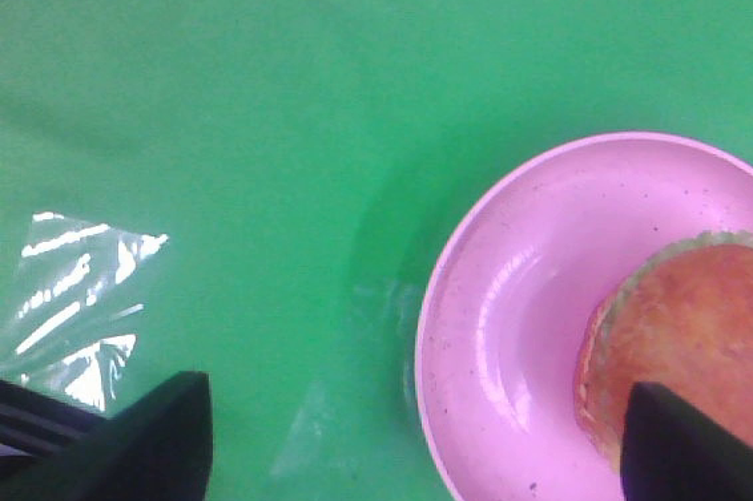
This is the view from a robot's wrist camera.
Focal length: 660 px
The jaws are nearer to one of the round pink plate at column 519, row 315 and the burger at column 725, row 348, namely the burger.
